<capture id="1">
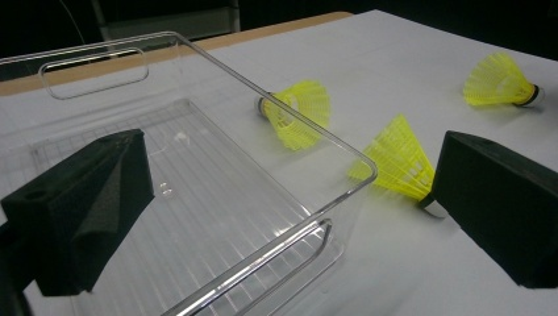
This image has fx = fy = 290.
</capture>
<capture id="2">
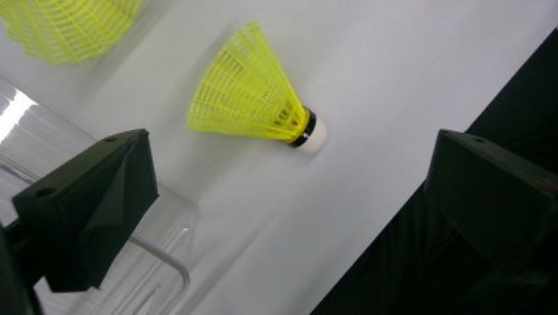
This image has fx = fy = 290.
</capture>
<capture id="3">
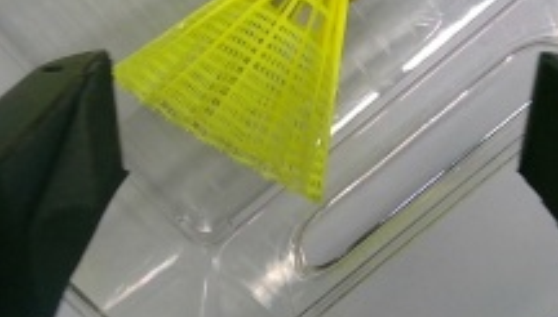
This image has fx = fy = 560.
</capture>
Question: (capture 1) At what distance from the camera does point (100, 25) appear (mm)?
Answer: Approximately 1343 millimeters.

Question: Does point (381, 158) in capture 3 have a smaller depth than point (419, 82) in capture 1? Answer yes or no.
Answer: Yes.

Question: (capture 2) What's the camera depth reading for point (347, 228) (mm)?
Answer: Approximately 219 millimeters.

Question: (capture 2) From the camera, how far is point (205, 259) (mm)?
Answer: Approximately 200 millimeters.

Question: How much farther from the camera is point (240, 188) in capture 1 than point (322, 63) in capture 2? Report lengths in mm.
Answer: 43 millimeters.

